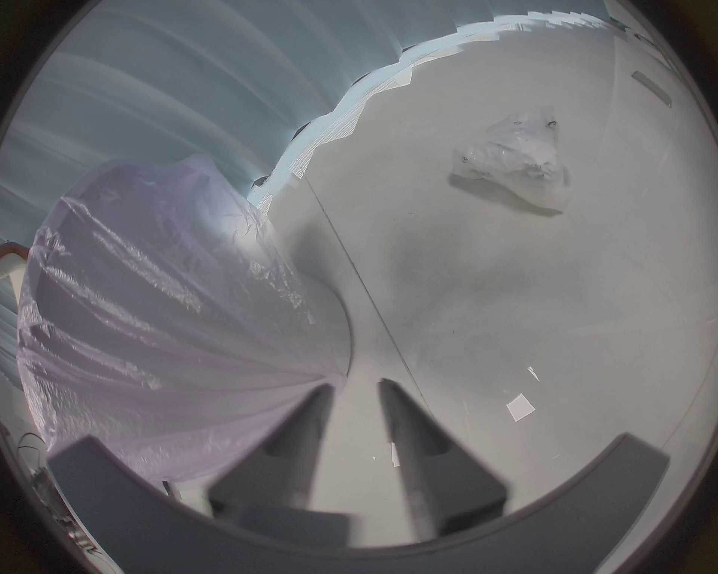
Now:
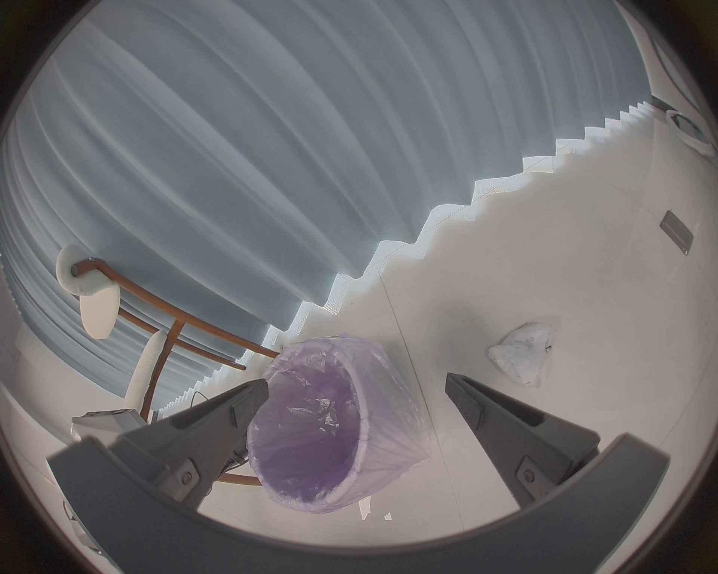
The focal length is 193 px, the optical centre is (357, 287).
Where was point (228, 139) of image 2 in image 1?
out of view
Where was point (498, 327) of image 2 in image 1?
[459, 141]
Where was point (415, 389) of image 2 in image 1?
[345, 270]
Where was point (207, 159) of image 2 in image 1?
out of view
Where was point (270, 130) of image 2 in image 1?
out of view
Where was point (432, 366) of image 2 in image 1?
[366, 226]
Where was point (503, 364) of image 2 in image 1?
[483, 154]
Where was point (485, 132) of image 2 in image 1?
out of view
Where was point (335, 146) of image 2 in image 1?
out of view
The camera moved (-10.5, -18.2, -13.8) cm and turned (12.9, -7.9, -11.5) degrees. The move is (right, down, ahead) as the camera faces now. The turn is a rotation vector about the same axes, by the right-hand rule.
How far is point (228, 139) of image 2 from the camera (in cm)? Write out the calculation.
Same point in image 1: out of view, so can't triangulate
Depth ≈ 28.0 cm
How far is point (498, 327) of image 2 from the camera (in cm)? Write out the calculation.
Same point in image 1: (459, 141)
Lens distortion: too large to triangulate
Depth ≈ 32.9 cm
